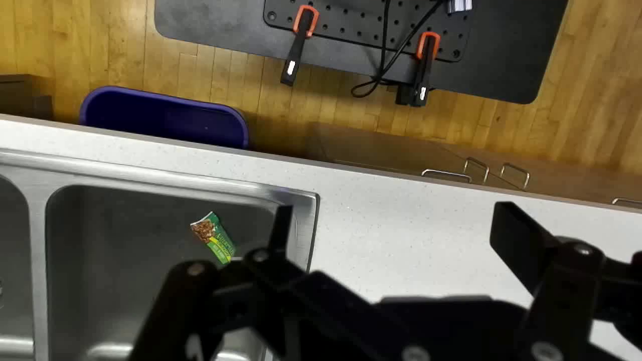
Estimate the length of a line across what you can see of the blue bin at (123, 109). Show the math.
Physical size ≈ 37.5 cm
Edge pixels: (82, 103), (246, 128)
Size in the image = √((246 - 82)² + (128 - 103)²) = 166 px
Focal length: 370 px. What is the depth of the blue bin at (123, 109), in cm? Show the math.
Depth = focal length · physical size / size in the image = 370 · 37.5 / 166 = 83.6 cm
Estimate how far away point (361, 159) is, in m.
0.993
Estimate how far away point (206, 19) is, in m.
0.638
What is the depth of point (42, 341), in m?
0.613
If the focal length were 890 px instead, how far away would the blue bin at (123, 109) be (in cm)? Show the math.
Depth = focal length · physical size / size in the image = 890 · 37.5 / 166 = 201.1 cm
